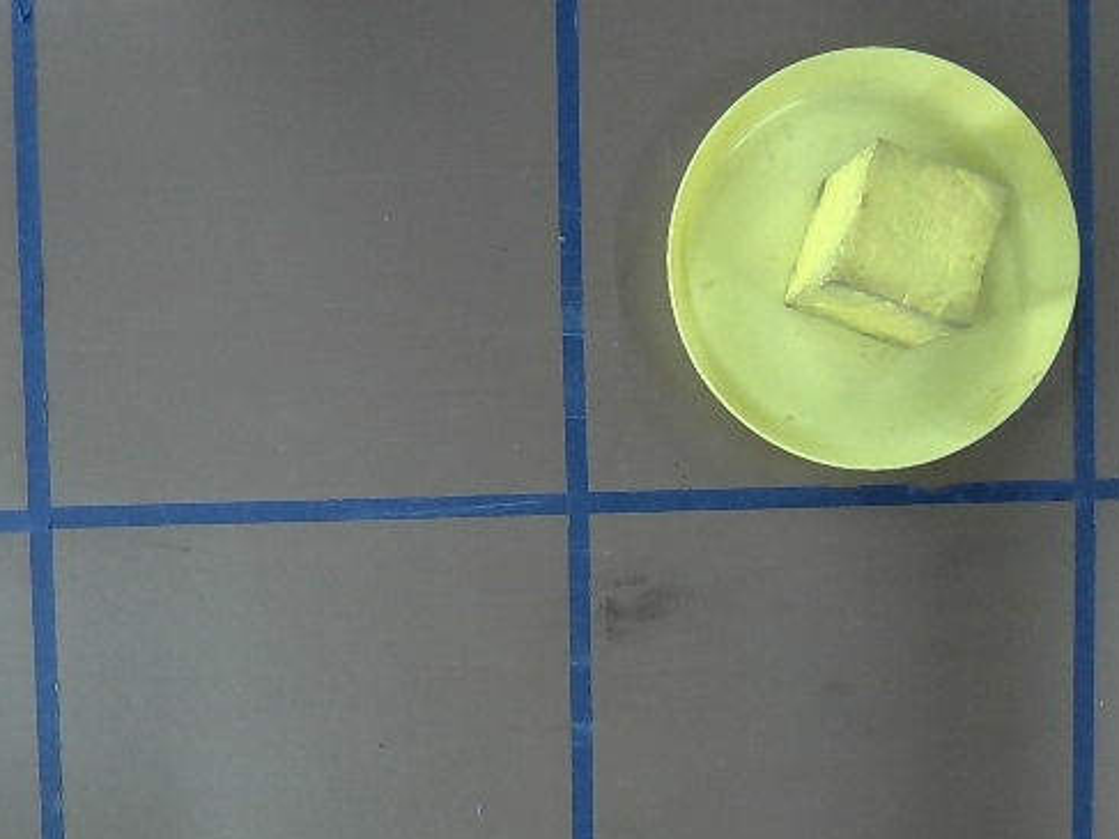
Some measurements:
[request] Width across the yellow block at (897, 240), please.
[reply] 7.7 centimeters.
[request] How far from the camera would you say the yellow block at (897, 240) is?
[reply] 42.0 centimeters.
